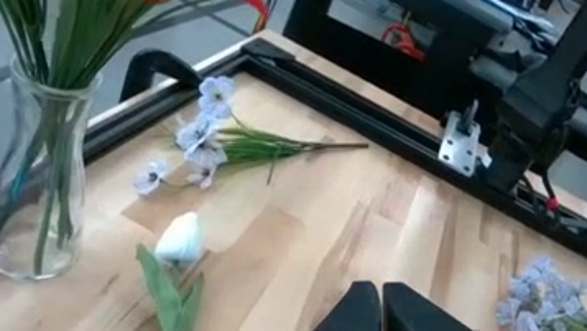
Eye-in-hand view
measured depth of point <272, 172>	55.7 cm.
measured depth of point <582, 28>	56.6 cm.
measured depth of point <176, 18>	298.7 cm.
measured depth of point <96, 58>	29.1 cm.
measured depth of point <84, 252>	38.7 cm.
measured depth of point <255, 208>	50.0 cm.
